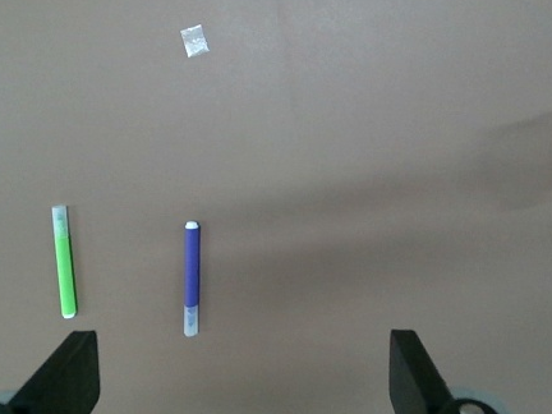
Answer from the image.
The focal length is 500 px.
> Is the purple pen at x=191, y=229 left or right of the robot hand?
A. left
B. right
A
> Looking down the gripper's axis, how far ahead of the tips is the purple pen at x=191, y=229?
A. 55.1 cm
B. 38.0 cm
B
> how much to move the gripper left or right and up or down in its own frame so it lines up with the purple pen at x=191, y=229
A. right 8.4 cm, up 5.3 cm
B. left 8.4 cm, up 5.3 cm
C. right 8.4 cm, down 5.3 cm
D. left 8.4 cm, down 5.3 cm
D
